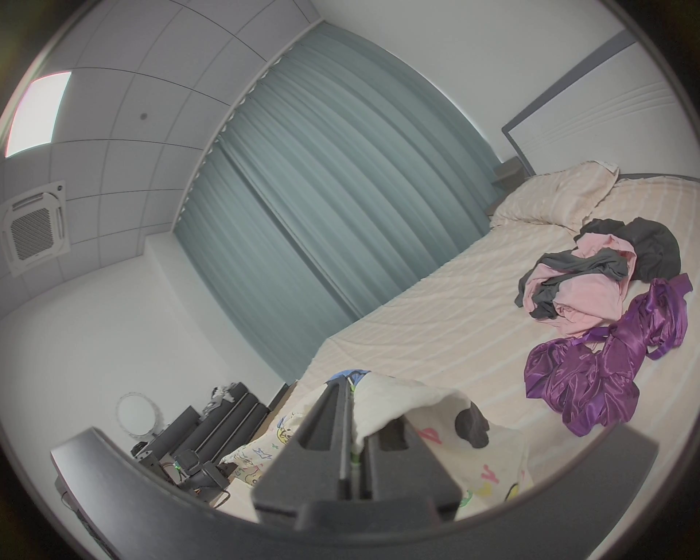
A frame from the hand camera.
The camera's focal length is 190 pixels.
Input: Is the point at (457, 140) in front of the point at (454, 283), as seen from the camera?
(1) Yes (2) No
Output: 2
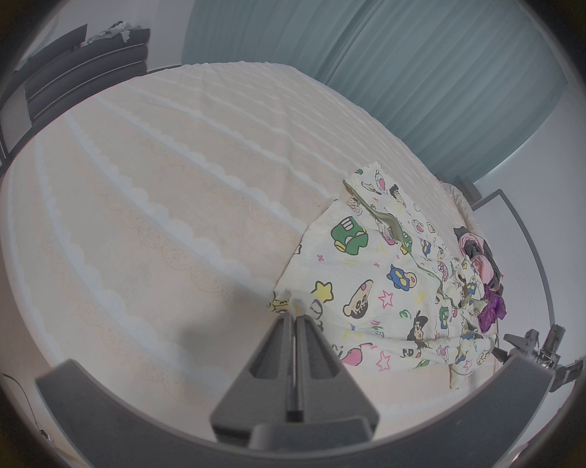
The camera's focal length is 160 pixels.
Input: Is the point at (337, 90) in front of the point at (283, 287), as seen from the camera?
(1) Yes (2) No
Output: 2
